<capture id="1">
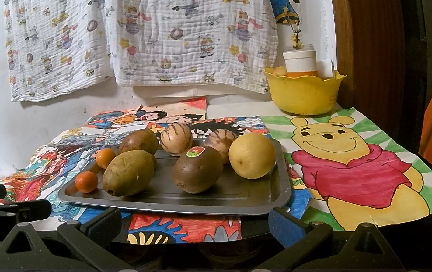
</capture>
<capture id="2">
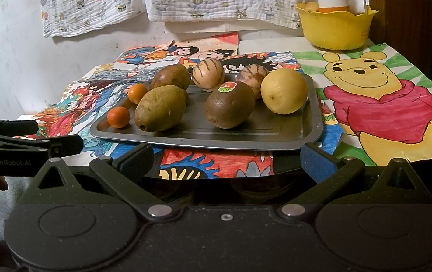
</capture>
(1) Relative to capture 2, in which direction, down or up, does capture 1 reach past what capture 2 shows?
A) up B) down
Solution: A
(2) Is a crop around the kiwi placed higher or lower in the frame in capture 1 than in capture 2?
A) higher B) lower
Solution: B
